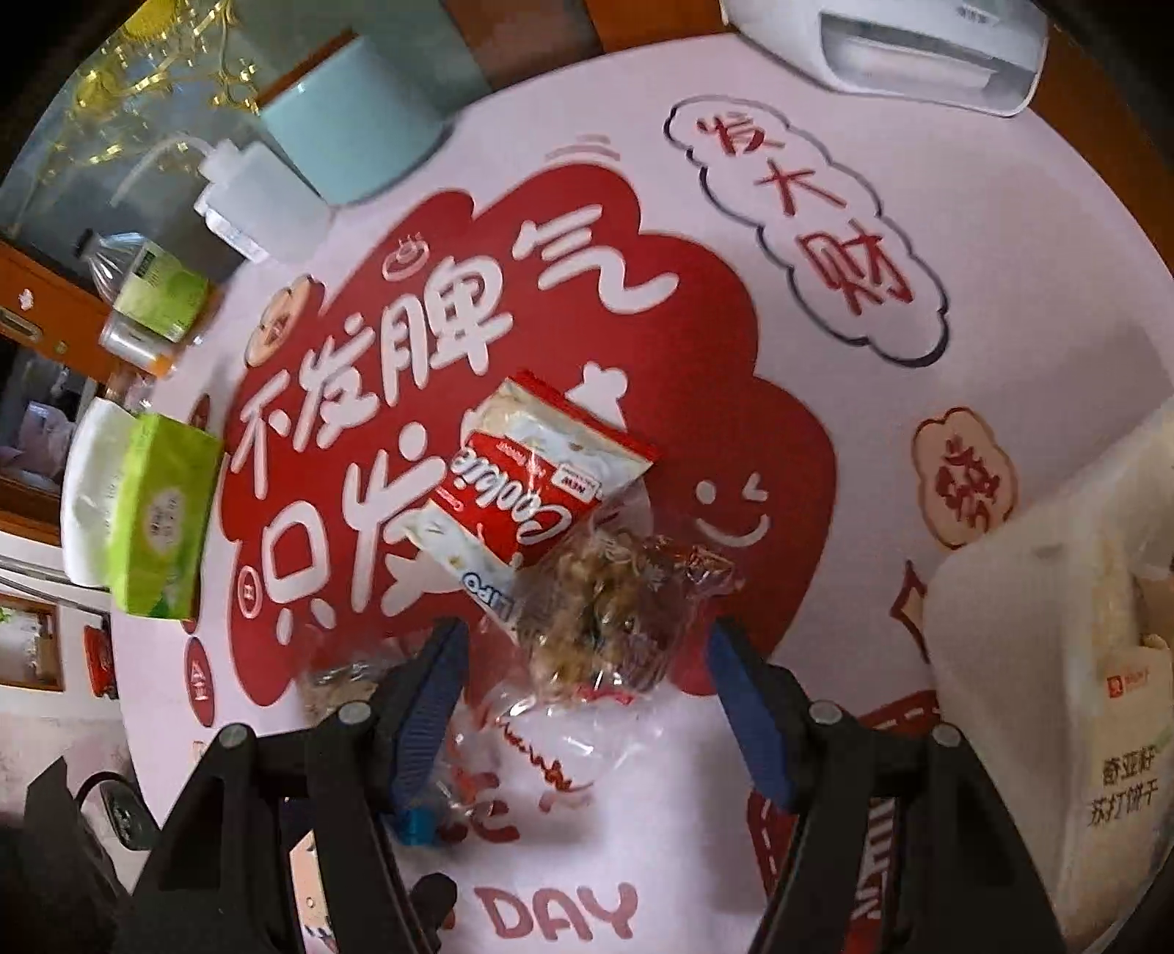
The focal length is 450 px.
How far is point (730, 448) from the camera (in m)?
0.146
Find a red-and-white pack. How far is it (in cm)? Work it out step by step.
Pixel: (536, 461)
Endpoints: (446, 566), (587, 412)
Span in pixels = √((587 - 446)² + (566 - 412)²) = 209 px
Real span ≈ 7.3 cm
Distance = focal length × real span / span in pixels = 450 × 7.3 / 209 = 15.7 cm
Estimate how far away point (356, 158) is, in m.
0.212
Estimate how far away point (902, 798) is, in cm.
5.9
